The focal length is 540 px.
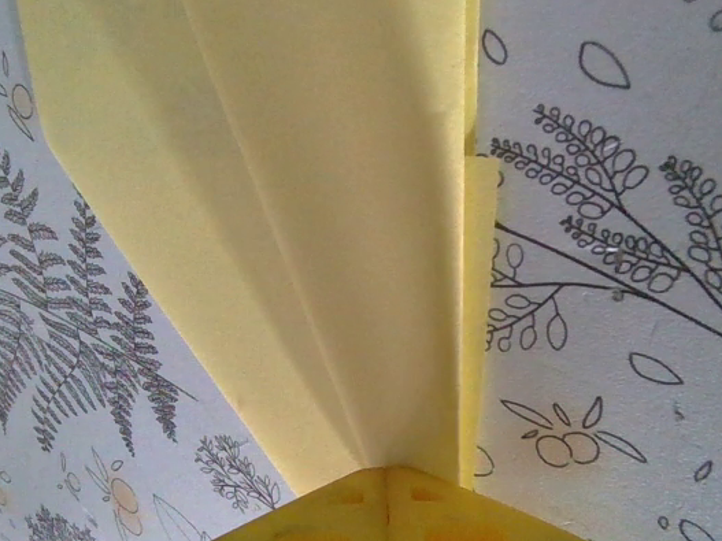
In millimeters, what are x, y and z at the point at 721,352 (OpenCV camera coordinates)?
(42, 10, 60)

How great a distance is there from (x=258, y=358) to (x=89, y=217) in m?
0.052

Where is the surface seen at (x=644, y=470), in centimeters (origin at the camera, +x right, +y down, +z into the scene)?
(3.8, 2.7, 6.8)

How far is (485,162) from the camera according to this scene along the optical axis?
0.070 m

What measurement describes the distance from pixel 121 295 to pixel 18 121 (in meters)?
0.046

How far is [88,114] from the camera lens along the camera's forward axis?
0.354 feet

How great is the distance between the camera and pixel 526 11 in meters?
0.063

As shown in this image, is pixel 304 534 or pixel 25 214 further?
pixel 25 214

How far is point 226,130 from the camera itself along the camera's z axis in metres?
0.090

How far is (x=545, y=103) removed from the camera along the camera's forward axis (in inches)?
2.54

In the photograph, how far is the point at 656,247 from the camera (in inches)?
2.42

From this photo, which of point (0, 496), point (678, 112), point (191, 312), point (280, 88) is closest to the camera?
point (678, 112)

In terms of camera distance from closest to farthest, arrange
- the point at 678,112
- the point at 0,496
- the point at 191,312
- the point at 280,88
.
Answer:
the point at 678,112 → the point at 280,88 → the point at 191,312 → the point at 0,496

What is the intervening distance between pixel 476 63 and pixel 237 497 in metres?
0.099

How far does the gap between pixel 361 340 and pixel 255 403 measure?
3.1cm

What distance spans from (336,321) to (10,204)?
98 millimetres

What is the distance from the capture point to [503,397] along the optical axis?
0.077 meters

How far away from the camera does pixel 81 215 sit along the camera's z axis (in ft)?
0.394

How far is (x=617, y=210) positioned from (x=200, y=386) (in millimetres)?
88

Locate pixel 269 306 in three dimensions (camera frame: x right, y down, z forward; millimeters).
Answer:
(-16, 6, 95)

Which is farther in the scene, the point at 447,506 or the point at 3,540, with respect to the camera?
the point at 3,540

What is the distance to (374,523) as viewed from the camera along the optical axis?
69mm
